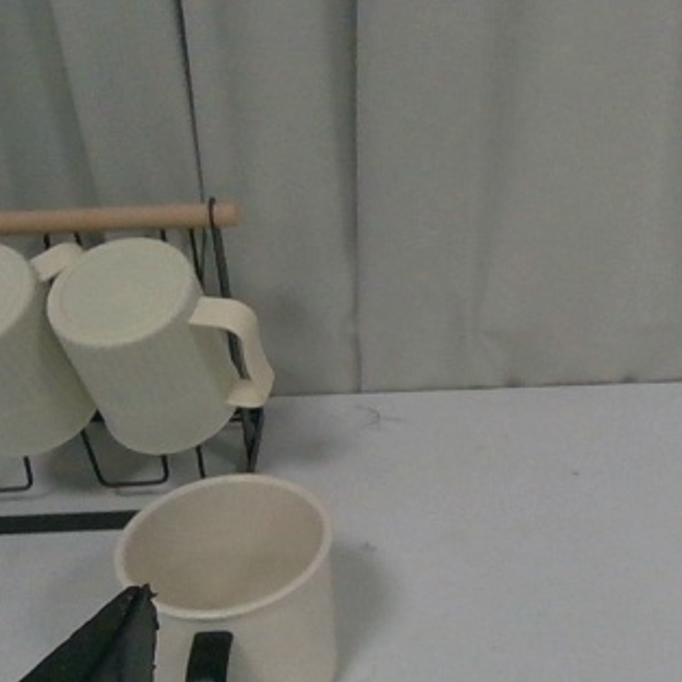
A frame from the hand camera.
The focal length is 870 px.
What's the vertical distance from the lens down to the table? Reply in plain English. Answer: The camera is 334mm above the table.
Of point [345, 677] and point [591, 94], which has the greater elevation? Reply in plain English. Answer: Of point [345, 677] and point [591, 94], point [591, 94] is higher.
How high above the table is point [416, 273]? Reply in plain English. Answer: Measured up from the table, point [416, 273] is at 105mm.
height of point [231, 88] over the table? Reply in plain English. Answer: Point [231, 88] is 234mm above the table.
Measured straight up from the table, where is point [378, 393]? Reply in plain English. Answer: Point [378, 393] is 0mm above the table.
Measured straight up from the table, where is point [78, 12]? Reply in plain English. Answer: Point [78, 12] is 279mm above the table.
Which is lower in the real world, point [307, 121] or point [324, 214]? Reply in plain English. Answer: The one that's lower is point [324, 214].
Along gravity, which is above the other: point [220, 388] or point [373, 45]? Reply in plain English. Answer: Of point [220, 388] and point [373, 45], point [373, 45] is higher.
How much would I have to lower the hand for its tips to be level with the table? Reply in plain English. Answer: The tool tip's height over the table is 264mm.
